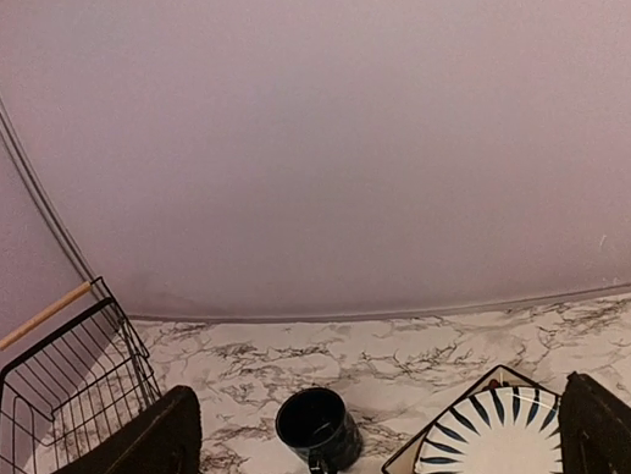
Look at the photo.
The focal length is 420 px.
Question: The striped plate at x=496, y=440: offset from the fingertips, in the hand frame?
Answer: You'd move 14.1 cm to the right, 34.1 cm down and 19.0 cm forward.

